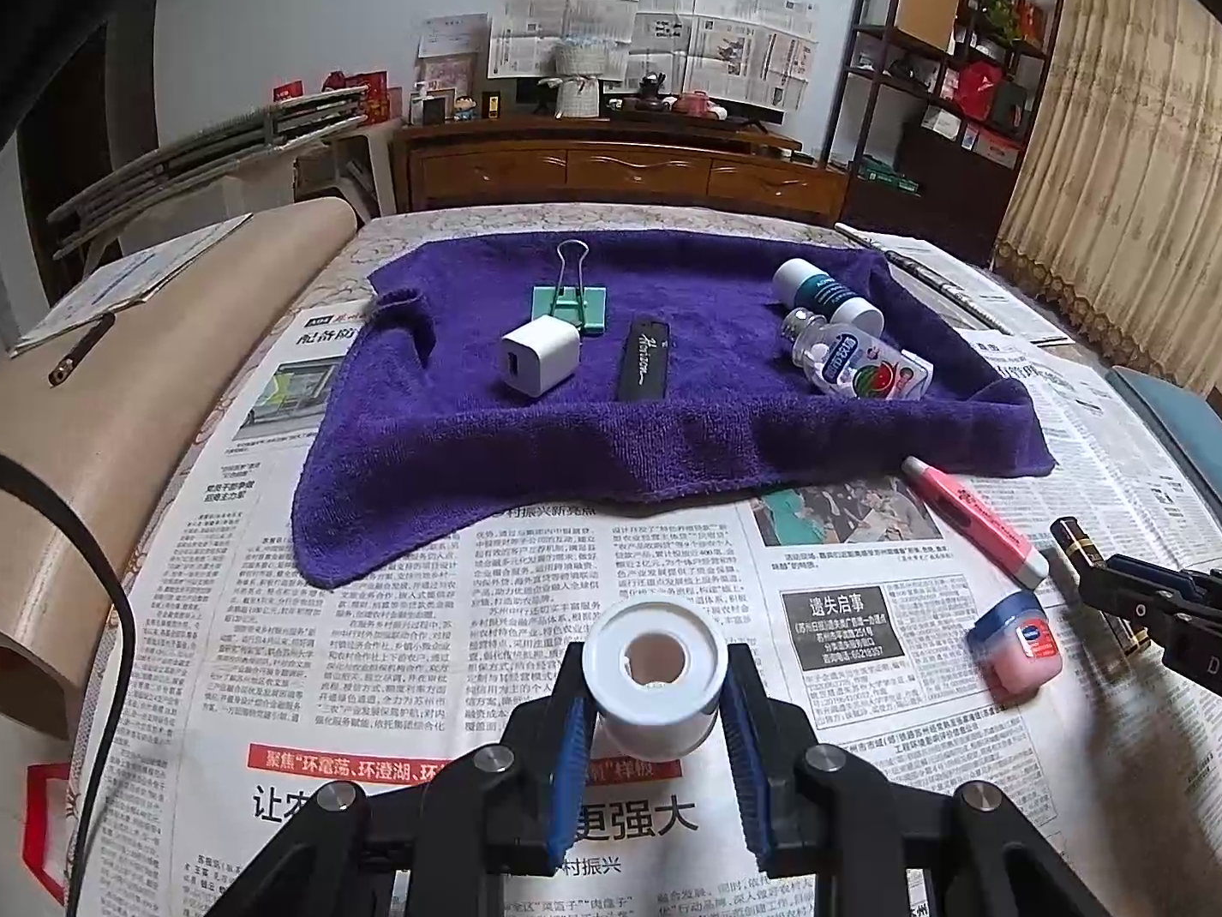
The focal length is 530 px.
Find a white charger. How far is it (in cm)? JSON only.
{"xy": [538, 353], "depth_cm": 21.6}
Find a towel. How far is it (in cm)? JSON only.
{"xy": [424, 446], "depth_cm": 16.7}
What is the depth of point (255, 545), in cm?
16.5
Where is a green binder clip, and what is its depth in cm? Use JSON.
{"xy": [581, 307], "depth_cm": 27.0}
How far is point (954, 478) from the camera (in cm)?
24.0
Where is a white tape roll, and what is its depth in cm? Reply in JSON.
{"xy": [653, 650], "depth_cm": 10.3}
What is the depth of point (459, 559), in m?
0.175
